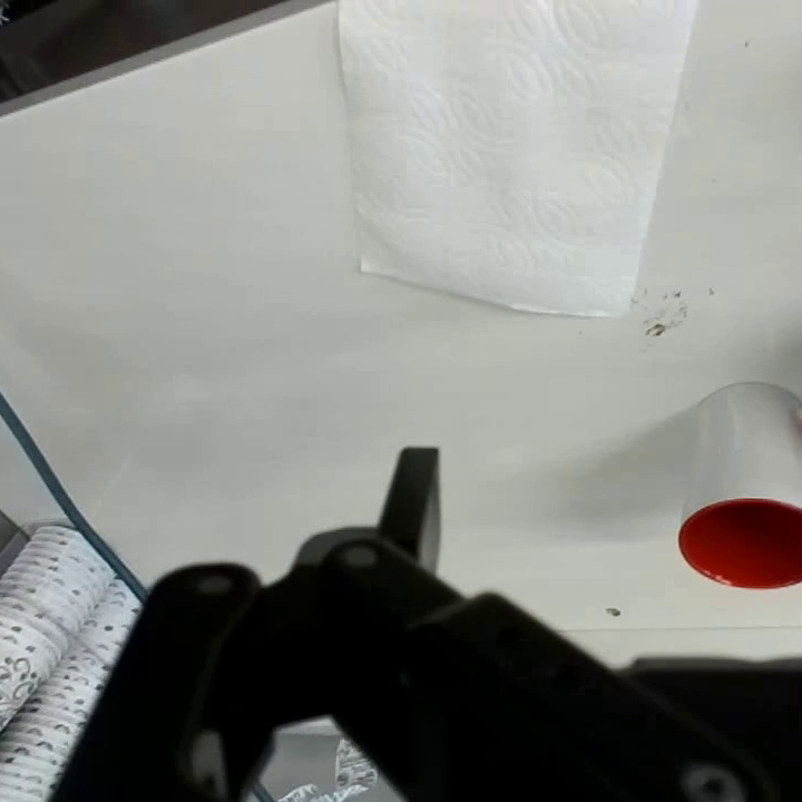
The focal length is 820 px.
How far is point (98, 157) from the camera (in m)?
0.512
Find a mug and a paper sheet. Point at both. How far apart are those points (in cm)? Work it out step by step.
Mug: at (747, 458), depth ≈ 48.8 cm
Paper sheet: at (514, 157), depth ≈ 46.0 cm
Difference in the image plane ≈ 22.1 cm
Depth difference = 48.8 - 46.0 = 2.8 cm
Total distance = sqrt(difference in the image plane^2 + depth difference^2) = sqrt(22.1^2 + 2.8^2) = 22.3 cm
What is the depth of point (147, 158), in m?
0.506
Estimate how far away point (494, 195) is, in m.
0.479
